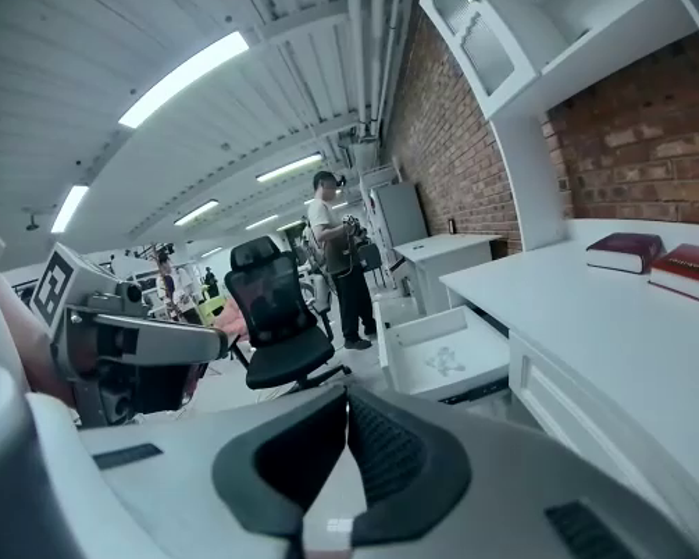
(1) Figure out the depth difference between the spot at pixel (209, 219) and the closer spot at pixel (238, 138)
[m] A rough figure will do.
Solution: 1.6
